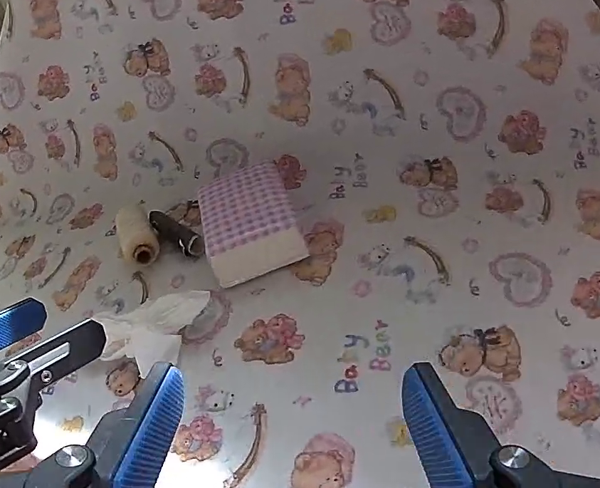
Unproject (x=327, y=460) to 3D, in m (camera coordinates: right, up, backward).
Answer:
(0.011, -0.085, -0.158)

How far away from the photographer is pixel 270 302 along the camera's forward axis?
226mm

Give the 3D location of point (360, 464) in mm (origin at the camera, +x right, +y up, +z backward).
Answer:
(24, -86, -154)

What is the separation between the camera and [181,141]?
31.4cm

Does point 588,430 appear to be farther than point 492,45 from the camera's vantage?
No

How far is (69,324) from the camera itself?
246 millimetres

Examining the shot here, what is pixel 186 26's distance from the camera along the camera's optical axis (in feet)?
0.86

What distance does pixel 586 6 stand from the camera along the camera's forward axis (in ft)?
0.61

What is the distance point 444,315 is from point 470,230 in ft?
0.20

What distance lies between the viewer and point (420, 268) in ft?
0.72

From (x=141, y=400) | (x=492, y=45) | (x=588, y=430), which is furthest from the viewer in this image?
(x=492, y=45)

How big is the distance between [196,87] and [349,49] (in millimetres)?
109

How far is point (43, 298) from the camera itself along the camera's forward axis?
27.0cm

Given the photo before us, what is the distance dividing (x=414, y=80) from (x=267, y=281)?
156 millimetres

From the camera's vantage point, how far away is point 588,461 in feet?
0.42

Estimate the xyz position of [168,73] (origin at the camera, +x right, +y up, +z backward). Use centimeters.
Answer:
(-9.3, 12.2, -28.5)

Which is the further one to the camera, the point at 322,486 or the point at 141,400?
the point at 322,486

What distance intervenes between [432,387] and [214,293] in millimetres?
160

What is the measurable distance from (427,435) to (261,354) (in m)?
0.12

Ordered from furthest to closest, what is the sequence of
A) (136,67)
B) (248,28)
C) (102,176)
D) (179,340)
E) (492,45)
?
(102,176)
(136,67)
(248,28)
(492,45)
(179,340)

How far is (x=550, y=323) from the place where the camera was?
0.18 metres

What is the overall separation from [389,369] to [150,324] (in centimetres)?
12.0
